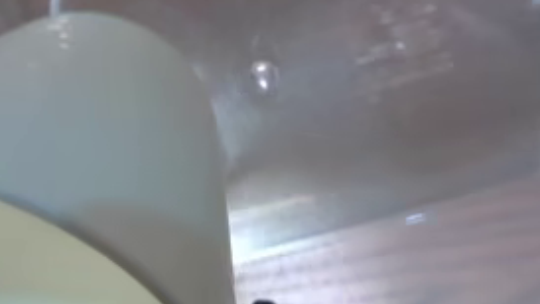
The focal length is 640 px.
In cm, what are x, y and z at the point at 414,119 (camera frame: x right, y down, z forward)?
(6.0, -1.4, 27.5)

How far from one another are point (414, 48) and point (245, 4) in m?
0.072

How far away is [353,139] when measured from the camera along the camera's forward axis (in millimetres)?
275

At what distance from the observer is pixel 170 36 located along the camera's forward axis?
0.256 meters

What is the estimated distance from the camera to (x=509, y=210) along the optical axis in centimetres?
29.0

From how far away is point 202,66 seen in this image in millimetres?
260

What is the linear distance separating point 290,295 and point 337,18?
0.407 ft

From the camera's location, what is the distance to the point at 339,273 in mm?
293

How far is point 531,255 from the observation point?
298 millimetres

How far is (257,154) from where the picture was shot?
27.3cm

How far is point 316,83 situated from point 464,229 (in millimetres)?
94

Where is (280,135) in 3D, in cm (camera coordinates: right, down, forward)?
(0.4, -0.7, 27.2)

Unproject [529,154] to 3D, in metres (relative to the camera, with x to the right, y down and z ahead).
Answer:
(0.110, 0.001, 0.283)

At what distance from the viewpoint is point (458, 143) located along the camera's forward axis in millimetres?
279

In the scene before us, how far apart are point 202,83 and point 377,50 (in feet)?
0.240

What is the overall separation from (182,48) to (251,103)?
3.7 cm

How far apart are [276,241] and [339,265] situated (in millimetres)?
30

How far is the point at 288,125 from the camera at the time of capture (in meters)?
0.271
